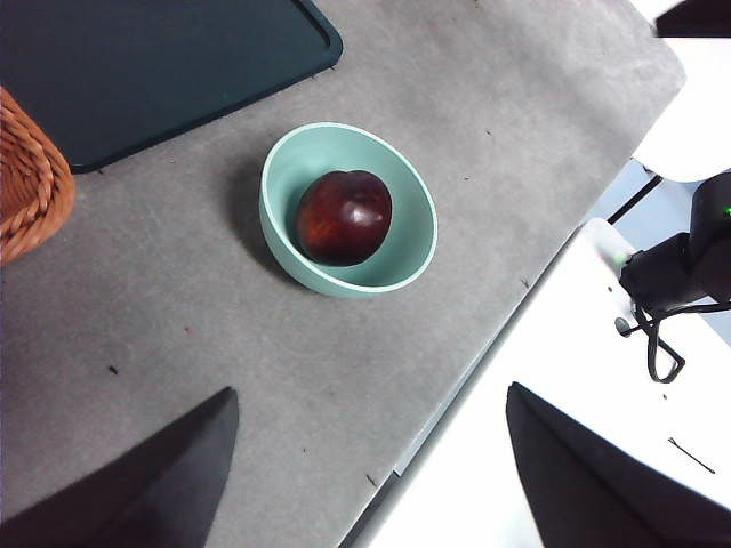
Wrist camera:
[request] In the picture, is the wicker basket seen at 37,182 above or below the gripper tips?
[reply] In the picture, the wicker basket seen at 37,182 is above the gripper tips.
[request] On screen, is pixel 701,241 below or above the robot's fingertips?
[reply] Pixel 701,241 appears above the robot's fingertips in the picture.
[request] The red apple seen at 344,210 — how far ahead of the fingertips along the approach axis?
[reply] In the gripper's forward direction, the gap from the tips to the red apple seen at 344,210 measures 8.1 inches.
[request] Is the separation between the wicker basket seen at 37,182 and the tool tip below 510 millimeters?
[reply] yes
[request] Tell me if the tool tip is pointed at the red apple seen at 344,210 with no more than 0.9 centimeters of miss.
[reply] no
